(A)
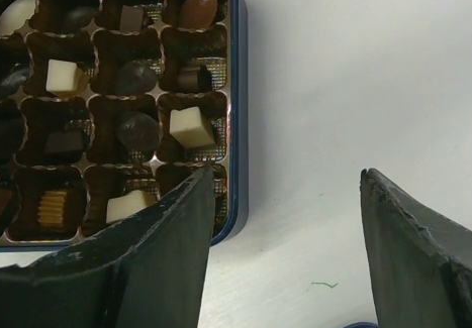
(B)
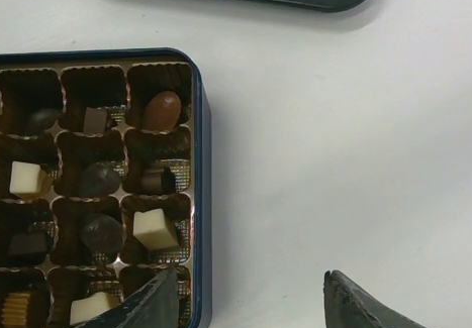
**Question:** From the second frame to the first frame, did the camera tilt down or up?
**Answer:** down

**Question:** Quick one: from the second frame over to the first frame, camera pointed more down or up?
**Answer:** down

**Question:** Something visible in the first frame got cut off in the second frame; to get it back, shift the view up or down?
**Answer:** down

